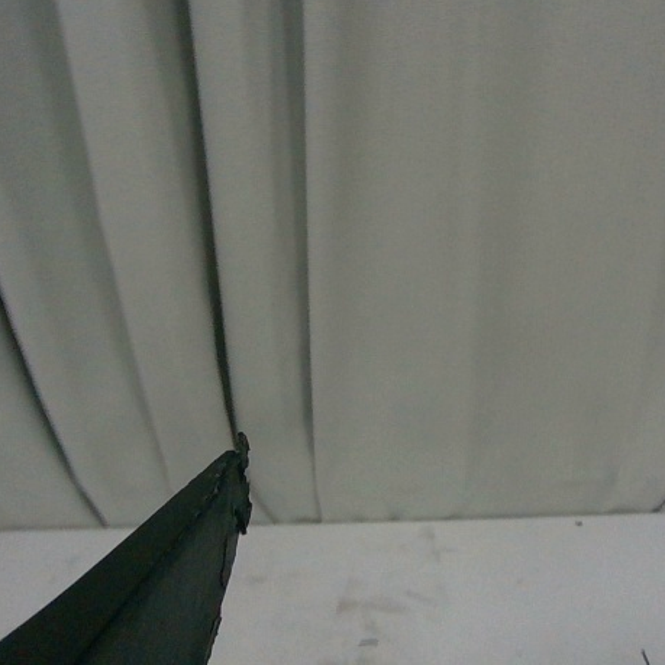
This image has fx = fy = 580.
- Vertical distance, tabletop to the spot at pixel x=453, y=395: 6 in.
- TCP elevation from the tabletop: 14 in.
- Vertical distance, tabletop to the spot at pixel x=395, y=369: 7 in.
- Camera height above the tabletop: 16 in.
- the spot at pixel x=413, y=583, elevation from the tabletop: 0 in.
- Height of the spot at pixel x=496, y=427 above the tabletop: 5 in.
